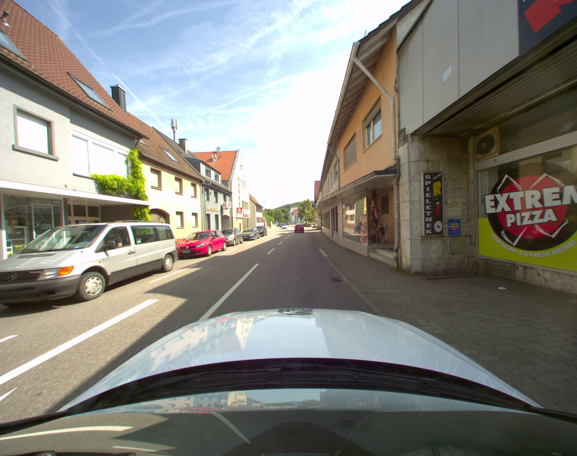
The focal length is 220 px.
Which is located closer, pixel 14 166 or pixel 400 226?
pixel 400 226

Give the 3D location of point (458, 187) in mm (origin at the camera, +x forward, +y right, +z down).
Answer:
(5867, 4501, -1041)

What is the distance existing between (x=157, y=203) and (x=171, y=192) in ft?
6.33

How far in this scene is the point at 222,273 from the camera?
700cm

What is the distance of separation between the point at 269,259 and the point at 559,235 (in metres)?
8.60

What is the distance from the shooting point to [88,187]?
31.8ft

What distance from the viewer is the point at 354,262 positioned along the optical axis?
318 inches

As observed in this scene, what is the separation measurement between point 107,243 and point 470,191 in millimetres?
9407

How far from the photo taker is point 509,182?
14.7 ft

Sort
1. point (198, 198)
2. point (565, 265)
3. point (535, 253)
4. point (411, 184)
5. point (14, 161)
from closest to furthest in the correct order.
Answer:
point (565, 265), point (535, 253), point (411, 184), point (14, 161), point (198, 198)

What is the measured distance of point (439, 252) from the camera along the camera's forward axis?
6.14 m

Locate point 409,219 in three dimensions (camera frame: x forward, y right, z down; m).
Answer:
(6.16, 3.34, -0.19)

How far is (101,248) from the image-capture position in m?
5.25

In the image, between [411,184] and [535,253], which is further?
[411,184]

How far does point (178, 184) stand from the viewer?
17410 mm

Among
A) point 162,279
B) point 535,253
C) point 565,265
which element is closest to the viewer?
point 565,265

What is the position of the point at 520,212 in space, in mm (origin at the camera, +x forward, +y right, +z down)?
(4322, 4559, -273)

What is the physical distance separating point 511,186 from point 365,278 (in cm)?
364

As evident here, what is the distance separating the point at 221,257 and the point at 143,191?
6209 millimetres

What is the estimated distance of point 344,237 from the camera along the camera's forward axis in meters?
12.9

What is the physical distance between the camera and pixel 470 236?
558 cm

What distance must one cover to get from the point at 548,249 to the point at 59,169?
14.8m

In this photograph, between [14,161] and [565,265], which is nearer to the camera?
[565,265]
